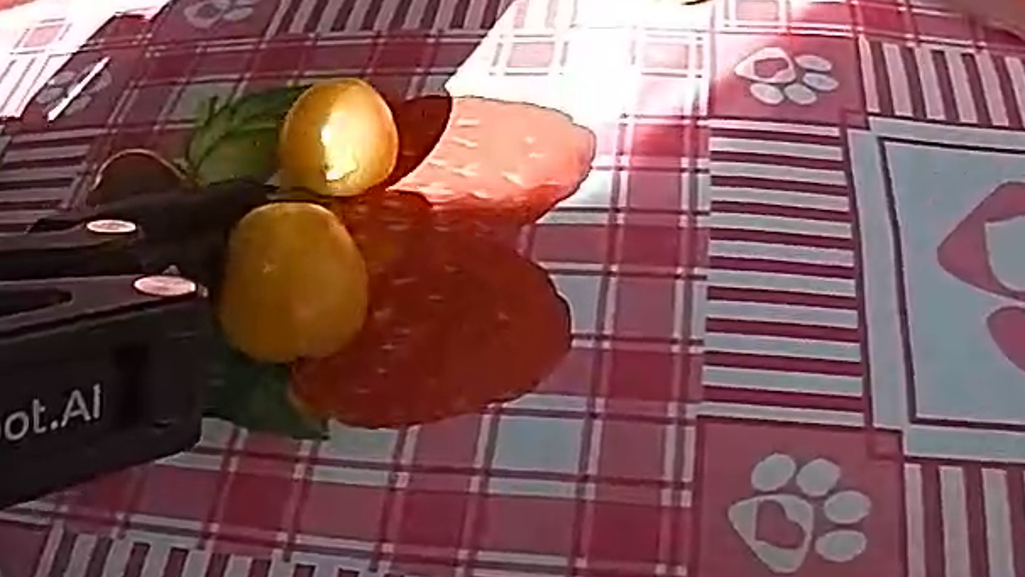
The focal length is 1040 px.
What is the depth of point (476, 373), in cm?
15.7
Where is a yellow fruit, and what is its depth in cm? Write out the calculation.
Location: (291, 278)
Opposite edges: (294, 200), (294, 362)
Apparent size = 362 - 200 = 162 px
Real size ≈ 2.5 cm
Distance from the camera = focal length · real size / apparent size = 1040 · 2.5 / 162 = 16.0 cm
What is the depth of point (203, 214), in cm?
15.9
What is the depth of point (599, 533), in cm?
14.0
